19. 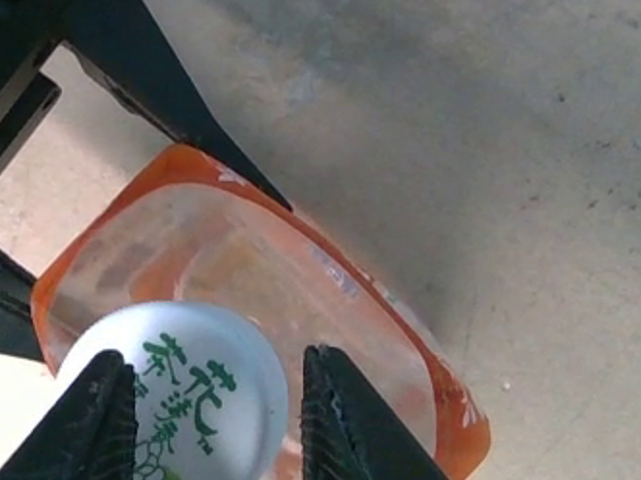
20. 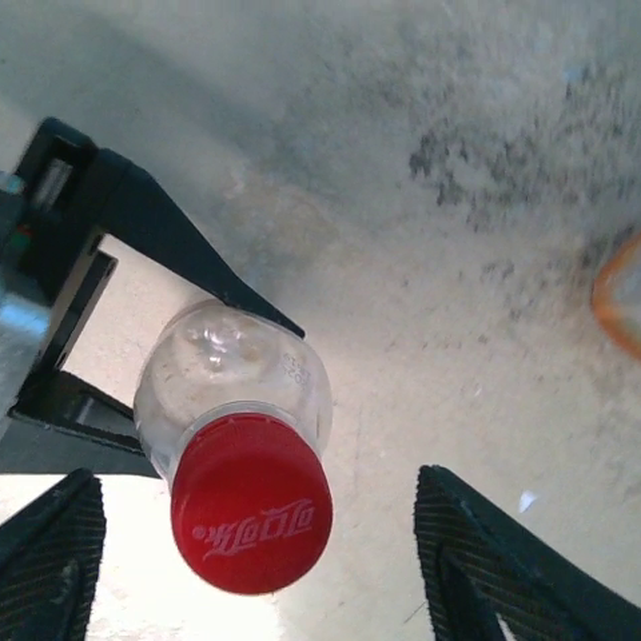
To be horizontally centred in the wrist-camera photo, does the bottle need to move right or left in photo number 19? Right
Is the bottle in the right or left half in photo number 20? Left
